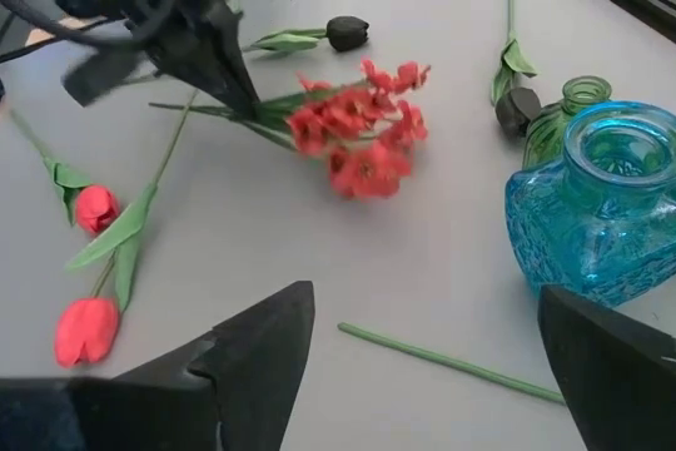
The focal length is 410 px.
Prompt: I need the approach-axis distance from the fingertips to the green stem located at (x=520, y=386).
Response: ~8.9 cm

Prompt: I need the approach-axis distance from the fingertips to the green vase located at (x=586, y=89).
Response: ~15.8 cm

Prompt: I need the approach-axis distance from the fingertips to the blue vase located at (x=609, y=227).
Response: ~5.8 cm

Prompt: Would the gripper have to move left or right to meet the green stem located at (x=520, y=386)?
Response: Right

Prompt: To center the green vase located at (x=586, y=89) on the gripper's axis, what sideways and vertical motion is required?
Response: 10.4 cm right, 4.8 cm up

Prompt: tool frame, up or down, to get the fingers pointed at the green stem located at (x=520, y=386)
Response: Down

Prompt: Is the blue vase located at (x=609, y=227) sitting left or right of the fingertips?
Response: Right

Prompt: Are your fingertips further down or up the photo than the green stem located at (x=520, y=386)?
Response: Up

